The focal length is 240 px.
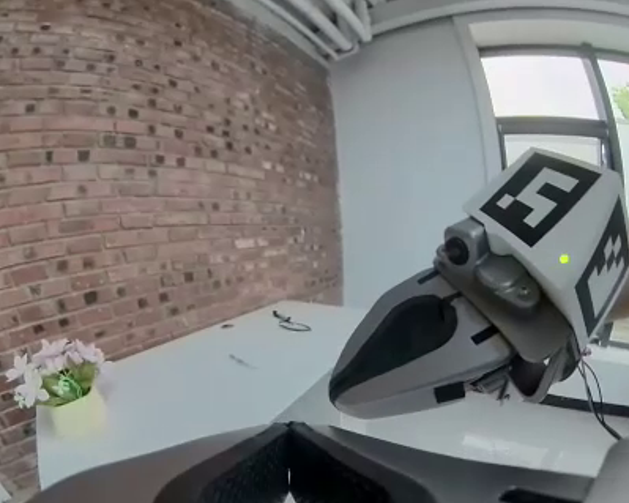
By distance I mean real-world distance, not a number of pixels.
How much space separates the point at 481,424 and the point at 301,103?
7.968 feet

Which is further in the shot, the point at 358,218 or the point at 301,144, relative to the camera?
the point at 358,218

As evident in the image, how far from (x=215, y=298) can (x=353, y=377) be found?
1.02 m

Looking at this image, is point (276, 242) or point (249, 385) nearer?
point (249, 385)

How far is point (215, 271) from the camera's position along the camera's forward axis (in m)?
1.03

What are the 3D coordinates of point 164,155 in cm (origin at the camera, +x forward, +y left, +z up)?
(85.4, 58.3, 41.1)

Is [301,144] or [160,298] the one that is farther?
[301,144]

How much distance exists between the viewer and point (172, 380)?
1.747 ft

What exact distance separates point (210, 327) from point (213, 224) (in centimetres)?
46.7

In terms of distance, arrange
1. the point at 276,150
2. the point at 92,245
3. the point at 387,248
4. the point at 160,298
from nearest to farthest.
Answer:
the point at 92,245 → the point at 160,298 → the point at 276,150 → the point at 387,248

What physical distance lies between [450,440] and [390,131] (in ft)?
6.87

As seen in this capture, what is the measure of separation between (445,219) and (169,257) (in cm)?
167.3

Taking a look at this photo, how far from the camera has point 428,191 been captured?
1651 mm

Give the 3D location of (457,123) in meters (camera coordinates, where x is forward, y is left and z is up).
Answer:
(1.498, -0.975, 0.903)

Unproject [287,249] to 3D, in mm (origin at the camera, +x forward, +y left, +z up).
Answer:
(1457, 162, 12)

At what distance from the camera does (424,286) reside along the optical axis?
15.8cm

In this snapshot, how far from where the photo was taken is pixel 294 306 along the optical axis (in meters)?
1.26

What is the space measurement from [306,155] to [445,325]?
1669 millimetres

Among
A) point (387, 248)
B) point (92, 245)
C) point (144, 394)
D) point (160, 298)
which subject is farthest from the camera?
point (387, 248)

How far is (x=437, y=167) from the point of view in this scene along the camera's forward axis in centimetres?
160.3

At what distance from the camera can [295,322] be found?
3.292ft

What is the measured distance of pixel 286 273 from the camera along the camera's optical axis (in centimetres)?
143.5

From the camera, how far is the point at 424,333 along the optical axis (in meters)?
0.15
